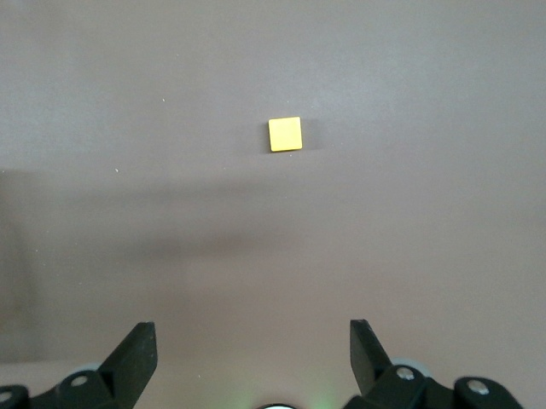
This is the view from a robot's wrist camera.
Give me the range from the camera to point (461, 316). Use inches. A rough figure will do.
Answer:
That's 25 inches.
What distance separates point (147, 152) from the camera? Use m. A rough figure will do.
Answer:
About 0.58 metres.
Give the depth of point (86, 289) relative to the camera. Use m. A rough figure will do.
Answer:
0.64 metres from the camera.
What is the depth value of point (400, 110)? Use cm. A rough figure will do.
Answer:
56 centimetres from the camera.
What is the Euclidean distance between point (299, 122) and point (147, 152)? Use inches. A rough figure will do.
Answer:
Best guess: 11 inches.
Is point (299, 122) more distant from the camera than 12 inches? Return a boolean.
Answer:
True
